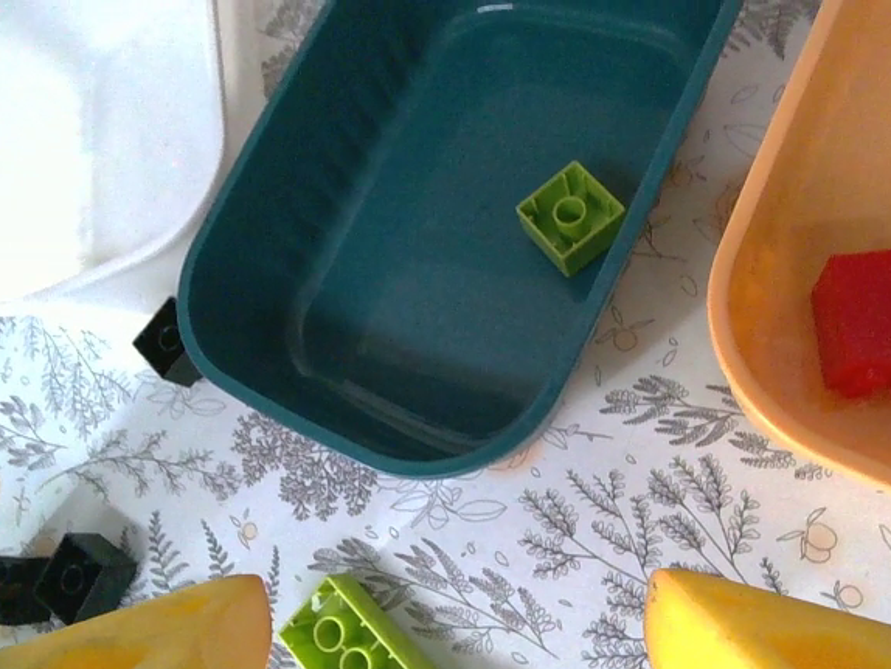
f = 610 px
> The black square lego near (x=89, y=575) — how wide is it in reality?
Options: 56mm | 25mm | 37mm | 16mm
37mm
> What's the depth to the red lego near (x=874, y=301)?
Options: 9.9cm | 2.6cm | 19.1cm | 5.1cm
19.1cm
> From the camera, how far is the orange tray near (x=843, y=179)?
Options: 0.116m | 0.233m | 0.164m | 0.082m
0.233m
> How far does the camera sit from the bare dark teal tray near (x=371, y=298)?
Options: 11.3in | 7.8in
11.3in
